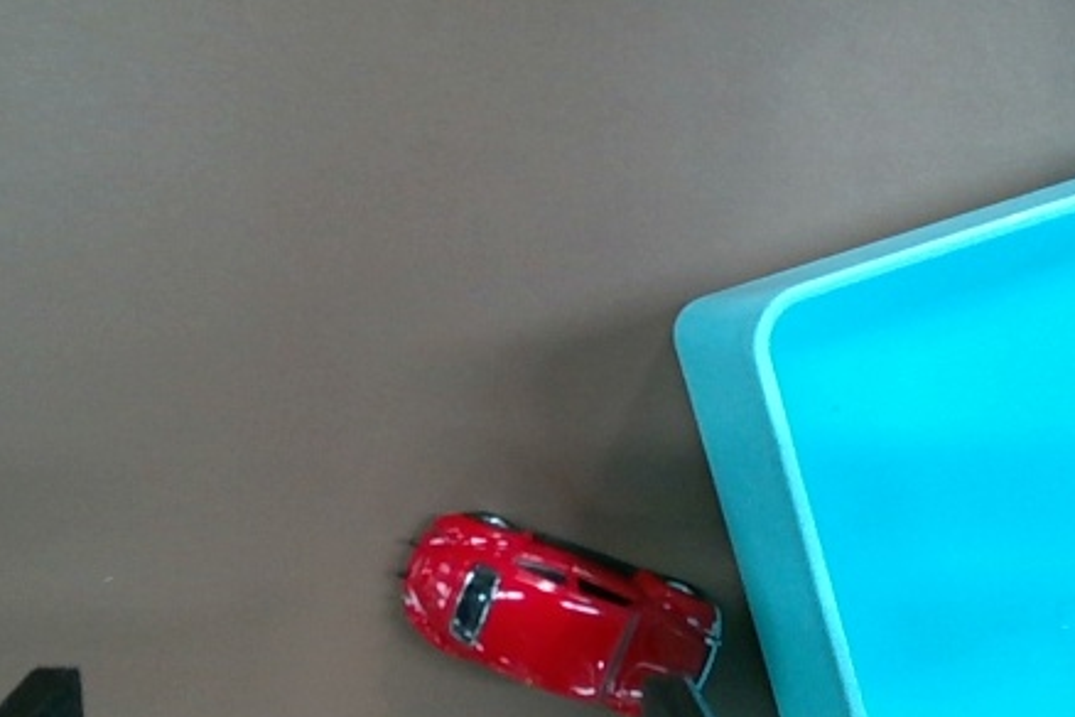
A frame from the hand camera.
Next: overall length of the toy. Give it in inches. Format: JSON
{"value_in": 4.3}
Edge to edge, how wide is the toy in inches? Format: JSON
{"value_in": 1.9}
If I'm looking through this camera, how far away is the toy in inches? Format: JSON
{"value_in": 12.0}
